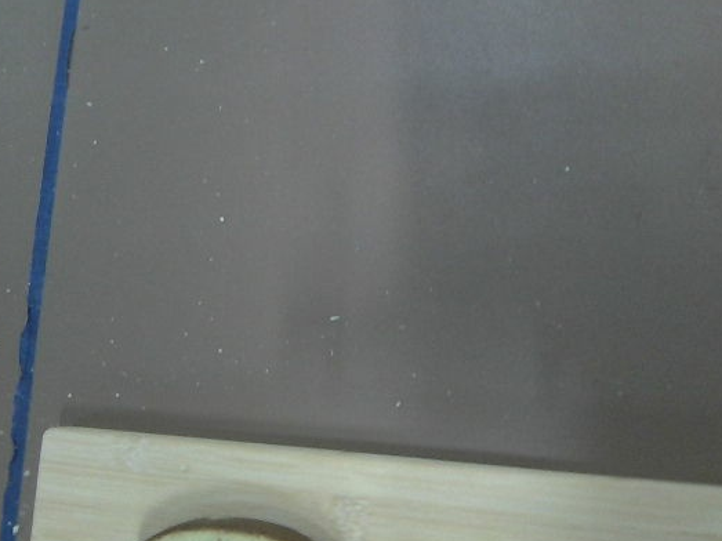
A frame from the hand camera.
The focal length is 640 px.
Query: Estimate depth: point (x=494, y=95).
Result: 12.3in
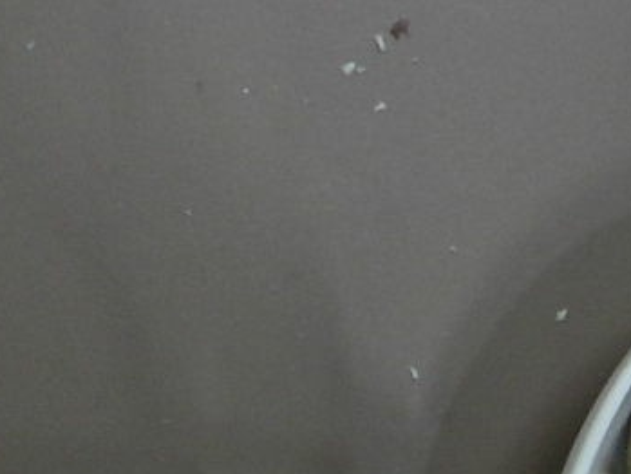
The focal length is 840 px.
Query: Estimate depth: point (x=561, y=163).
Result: 7.9in
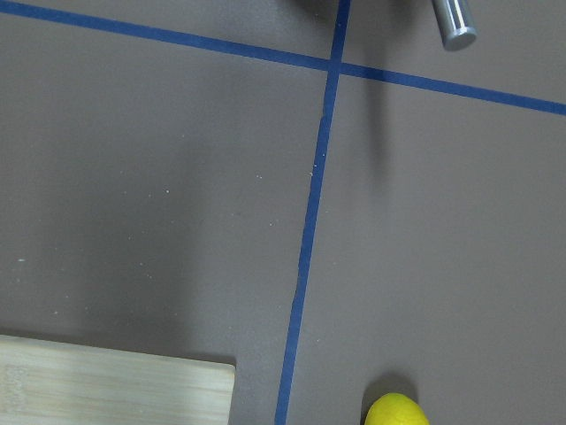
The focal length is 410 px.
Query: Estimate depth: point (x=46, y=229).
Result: 13.3in
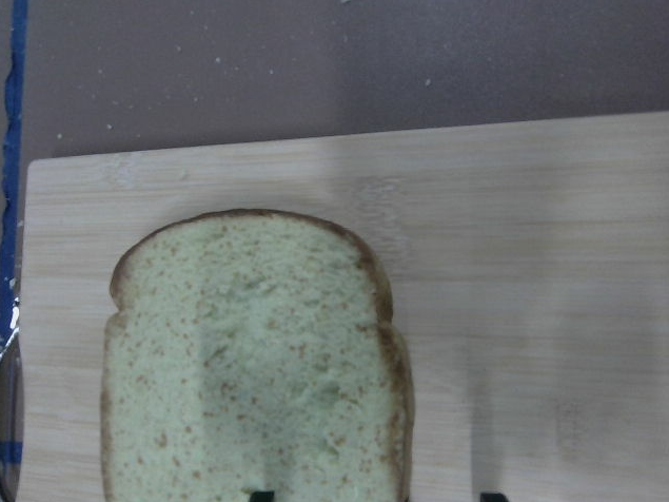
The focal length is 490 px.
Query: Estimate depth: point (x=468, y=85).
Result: 7.4in
